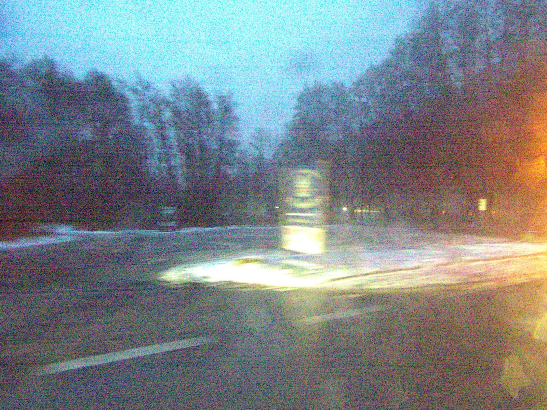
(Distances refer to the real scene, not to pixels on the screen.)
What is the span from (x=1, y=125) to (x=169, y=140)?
52.6 feet

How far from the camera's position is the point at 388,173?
38942 millimetres

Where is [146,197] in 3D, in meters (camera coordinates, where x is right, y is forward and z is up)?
(-17.65, 47.74, 0.95)

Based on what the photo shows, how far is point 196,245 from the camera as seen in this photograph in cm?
1421

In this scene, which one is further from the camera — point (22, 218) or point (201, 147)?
point (201, 147)

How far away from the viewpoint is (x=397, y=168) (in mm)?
34669

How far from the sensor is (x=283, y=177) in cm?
925

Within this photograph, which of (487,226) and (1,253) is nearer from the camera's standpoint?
(1,253)

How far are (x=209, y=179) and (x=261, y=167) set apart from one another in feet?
29.6

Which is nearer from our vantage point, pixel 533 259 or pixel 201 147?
pixel 533 259

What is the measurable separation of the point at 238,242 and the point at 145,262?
18.1 ft

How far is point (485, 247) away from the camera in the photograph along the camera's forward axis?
1181 cm

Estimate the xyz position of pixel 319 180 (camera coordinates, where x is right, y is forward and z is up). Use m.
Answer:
(1.09, 7.87, 0.55)

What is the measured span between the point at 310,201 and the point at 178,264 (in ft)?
13.4

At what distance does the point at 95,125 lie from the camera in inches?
1398

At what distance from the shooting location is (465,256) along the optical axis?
9.45 m

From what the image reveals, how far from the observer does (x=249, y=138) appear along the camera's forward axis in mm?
55834

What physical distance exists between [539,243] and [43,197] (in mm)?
25437

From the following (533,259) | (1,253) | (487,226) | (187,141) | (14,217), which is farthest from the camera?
(187,141)

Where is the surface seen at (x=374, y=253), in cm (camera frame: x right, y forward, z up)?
(337, 1108, -154)

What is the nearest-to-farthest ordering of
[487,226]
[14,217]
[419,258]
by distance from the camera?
[419,258], [14,217], [487,226]

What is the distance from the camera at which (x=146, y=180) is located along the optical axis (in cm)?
4782

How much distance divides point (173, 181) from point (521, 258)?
141ft
